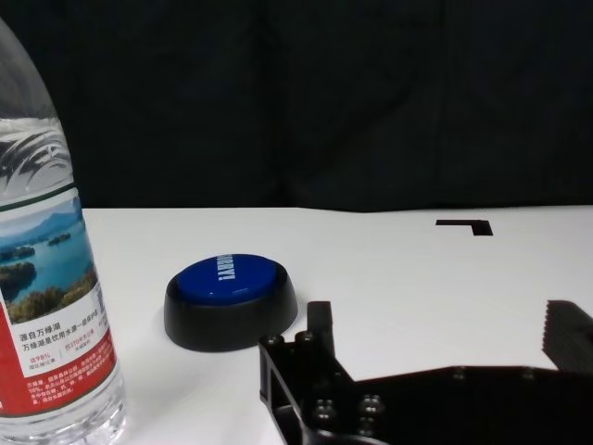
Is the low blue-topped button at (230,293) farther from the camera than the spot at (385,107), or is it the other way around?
spot at (385,107)
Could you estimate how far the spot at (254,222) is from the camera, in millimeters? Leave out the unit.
568
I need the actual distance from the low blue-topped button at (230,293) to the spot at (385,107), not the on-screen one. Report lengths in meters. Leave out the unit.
0.276
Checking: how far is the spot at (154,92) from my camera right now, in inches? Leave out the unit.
22.7
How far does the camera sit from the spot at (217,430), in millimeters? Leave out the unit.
274
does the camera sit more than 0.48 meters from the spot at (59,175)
no
